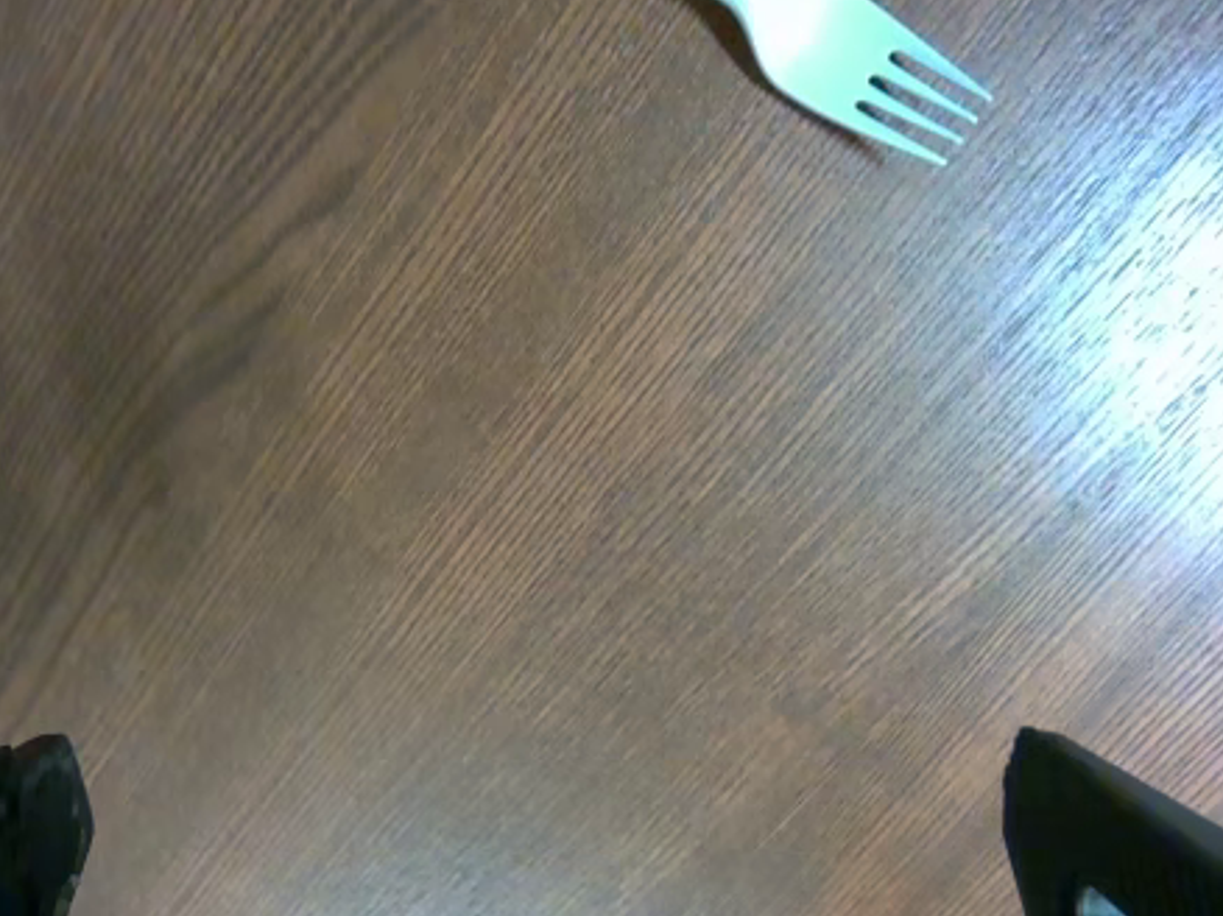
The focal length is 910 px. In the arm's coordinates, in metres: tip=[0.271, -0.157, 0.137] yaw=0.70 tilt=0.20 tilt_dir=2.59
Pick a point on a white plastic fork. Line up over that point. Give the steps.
White plastic fork: at (830, 43)
Where the gripper would land: (561, 456)
Error right in the image ≈ 0.060 m
Error up in the image ≈ 0.099 m
Image right, in the arm's axes = (cos(yaw), sin(yaw)) = (cos(0.70), sin(0.70)) = (0.765, 0.644)
Image up, in the arm's axes = (-sin(yaw), cos(yaw)) = (-0.644, 0.765)
Move = error right · image right + error up · image up = 0.060 · (0.765, 0.644) + 0.099 · (-0.644, 0.765) = (-0.018, 0.114) m
New position = tip + move = (0.271, -0.157) + (-0.018, 0.114) = (0.253, -0.043) m
Distance to move = √((-0.018)² + 0.114²) = 0.115 m
Already lined up (within 0.02 m)? 0.115 ≥ 0.02, so no
